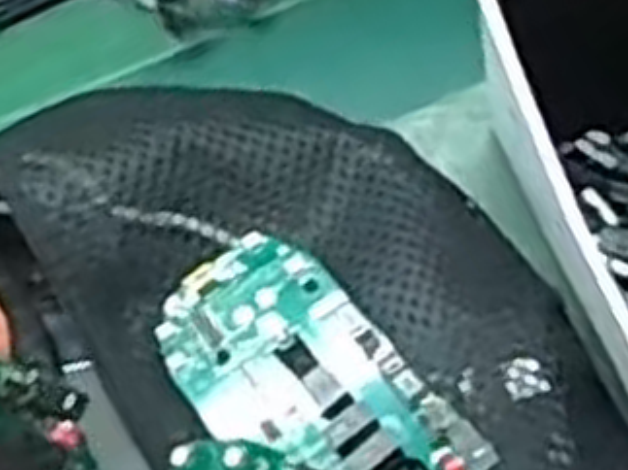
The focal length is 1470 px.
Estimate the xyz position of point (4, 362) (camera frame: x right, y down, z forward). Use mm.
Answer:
(-68, 28, 339)

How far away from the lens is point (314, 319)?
37.2cm

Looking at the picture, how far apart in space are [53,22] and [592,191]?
183 millimetres

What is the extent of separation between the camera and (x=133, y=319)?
38.3 centimetres

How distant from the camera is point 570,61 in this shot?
0.463 meters

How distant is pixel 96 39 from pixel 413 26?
10.0 cm

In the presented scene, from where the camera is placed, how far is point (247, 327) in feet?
1.231

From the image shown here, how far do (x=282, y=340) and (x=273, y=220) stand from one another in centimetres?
3.6

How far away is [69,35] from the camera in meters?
0.476

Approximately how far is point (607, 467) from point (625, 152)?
0.329 feet

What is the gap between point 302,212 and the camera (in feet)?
1.293

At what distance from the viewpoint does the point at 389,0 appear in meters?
0.457

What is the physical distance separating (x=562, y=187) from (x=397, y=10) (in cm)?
13.7

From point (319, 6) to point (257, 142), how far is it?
79 millimetres

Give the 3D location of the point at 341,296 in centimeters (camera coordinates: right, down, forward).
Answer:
(0.7, 1.5, 37.3)

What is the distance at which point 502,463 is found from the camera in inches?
14.25

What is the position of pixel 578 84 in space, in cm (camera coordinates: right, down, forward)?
(8.4, -4.8, 46.3)

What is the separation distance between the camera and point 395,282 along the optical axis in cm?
38.7

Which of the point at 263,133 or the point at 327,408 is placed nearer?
the point at 327,408
